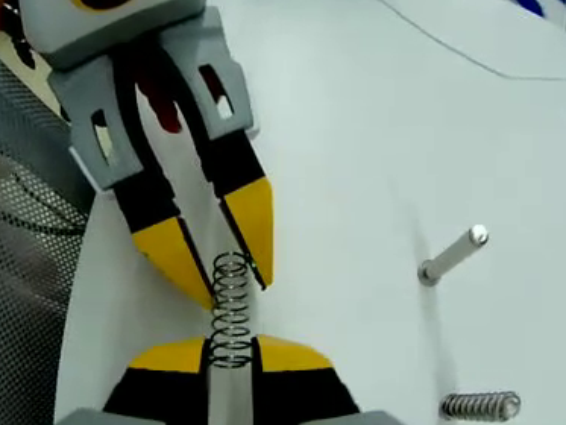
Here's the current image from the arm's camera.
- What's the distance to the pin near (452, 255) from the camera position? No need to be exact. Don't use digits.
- One hundred fifty-seven millimetres.
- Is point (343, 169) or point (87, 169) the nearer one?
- Point (87, 169).
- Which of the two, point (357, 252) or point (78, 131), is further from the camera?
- Point (357, 252).
